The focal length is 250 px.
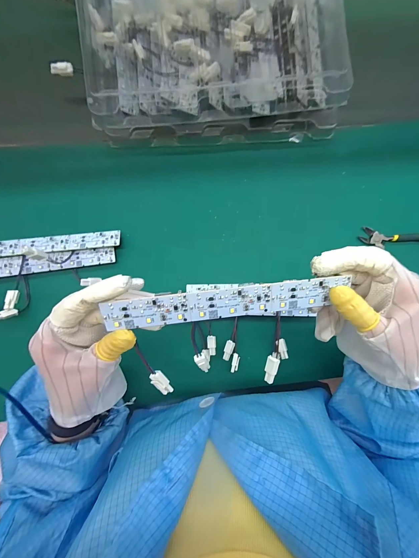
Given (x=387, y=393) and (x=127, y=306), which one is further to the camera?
(x=387, y=393)

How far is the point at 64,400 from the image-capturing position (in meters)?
0.205

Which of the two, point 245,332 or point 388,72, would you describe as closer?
point 245,332

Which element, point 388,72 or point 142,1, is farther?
point 388,72

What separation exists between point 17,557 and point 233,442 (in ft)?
0.647

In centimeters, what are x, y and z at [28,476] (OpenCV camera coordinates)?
(-17.8, 20.0, 24.3)

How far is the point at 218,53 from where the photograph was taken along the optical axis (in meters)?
0.366

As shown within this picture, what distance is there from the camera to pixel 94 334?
21.2 centimetres

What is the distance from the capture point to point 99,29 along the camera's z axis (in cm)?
36.2

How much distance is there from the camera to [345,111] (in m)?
0.881

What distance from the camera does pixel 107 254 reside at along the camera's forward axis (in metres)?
0.352

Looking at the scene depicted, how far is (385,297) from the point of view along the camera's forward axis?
18.8 cm

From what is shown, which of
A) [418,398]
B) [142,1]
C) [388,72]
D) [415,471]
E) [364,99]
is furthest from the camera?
[364,99]

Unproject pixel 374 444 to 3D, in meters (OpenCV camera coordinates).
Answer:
(0.208, 0.211, 0.280)

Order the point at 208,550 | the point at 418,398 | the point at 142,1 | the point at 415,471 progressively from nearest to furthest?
the point at 208,550 → the point at 418,398 → the point at 415,471 → the point at 142,1

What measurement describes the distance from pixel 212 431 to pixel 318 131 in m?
0.407

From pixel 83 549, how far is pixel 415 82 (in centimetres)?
116.3

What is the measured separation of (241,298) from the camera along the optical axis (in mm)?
192

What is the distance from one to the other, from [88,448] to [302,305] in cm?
24.4

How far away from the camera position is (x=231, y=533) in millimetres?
168

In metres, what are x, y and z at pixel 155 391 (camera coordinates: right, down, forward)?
(-0.077, 0.170, 0.358)

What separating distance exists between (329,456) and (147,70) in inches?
20.08
